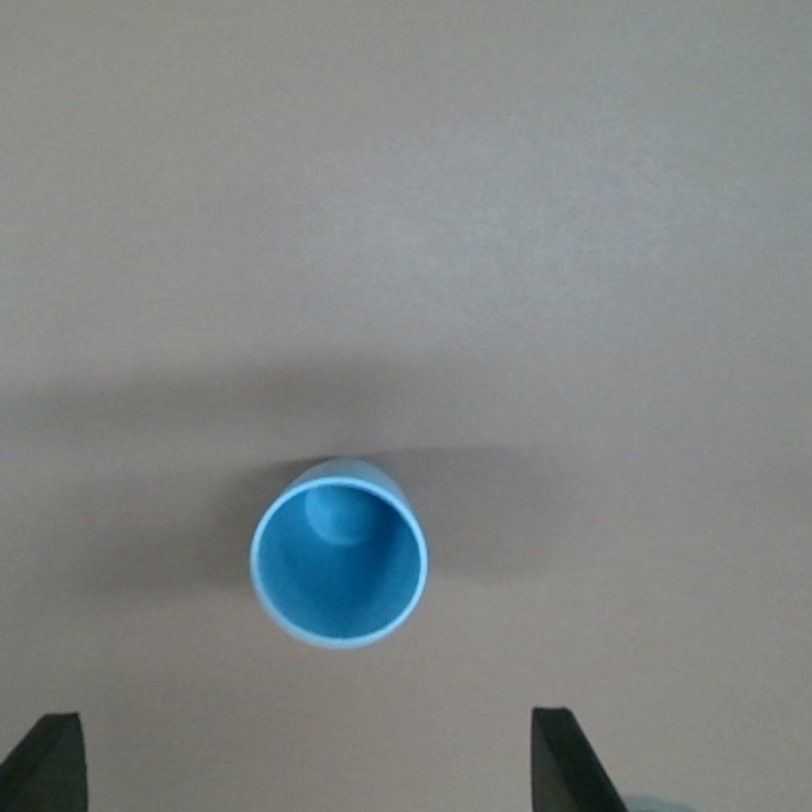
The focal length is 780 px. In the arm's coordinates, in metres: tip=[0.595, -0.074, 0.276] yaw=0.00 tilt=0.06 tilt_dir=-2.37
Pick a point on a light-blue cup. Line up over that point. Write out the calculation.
Light-blue cup: at (339, 545)
Going straight down, the gripper lands at: (356, 467)
Gap right in the image ≈ -0.011 m
Gap up in the image ≈ -0.046 m
Image right, in the arm's axes = (cos(yaw), sin(yaw)) = (cos(0.00), sin(0.00)) = (1.000, 0.000)
Image up, in the arm's axes = (-sin(yaw), cos(yaw)) = (0.000, 1.000)
Move = gap right × image right + gap up × image up = -0.011 × (1.000, 0.000) + (-0.046) × (0.000, 1.000) = (-0.011, -0.046) m
Target = tip + move = (0.595, -0.074) + (-0.011, -0.046) = (0.584, -0.120) m
Distance to move = √((-0.011)² + (-0.046)²) = 0.047 m
Lined up before moving (within 0.02 m)? 0.047 ≥ 0.02, so no
